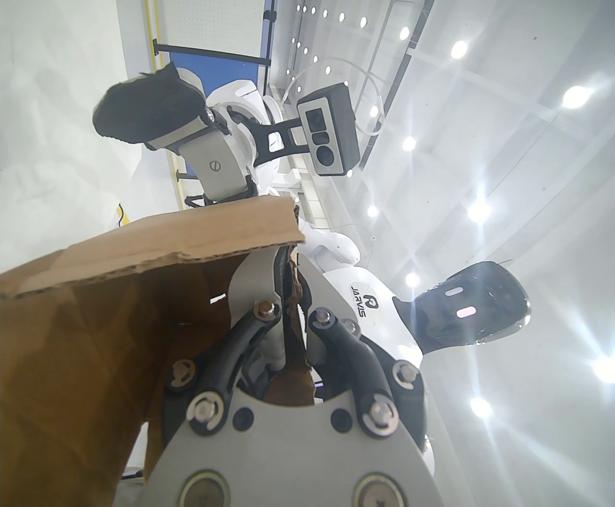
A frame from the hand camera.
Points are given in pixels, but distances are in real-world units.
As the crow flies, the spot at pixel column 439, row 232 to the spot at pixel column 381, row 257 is 135 centimetres.
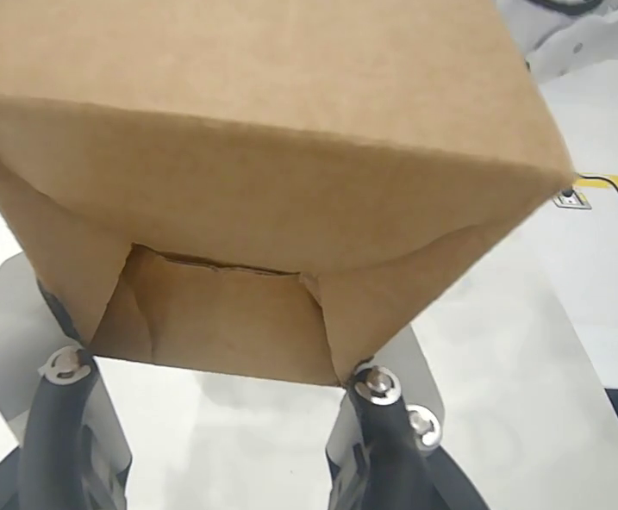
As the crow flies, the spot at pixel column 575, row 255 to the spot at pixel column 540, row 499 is 133 centimetres.
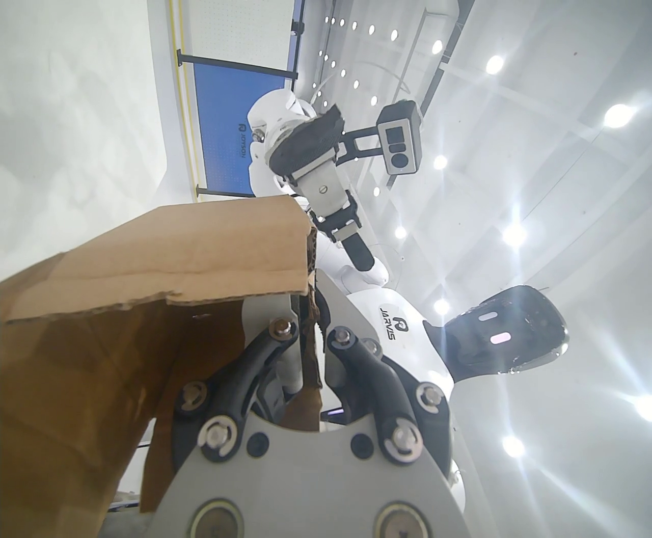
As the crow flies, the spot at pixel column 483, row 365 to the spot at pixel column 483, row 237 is 429 centimetres.
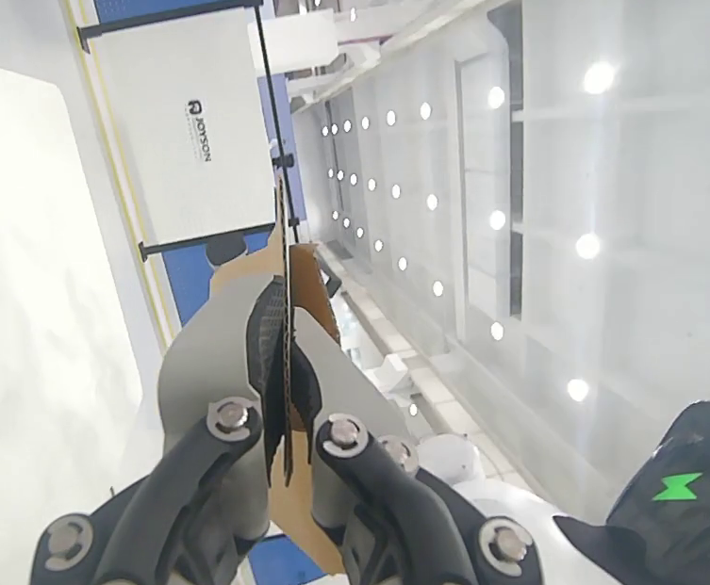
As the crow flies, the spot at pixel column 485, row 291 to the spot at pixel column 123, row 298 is 507 centimetres.
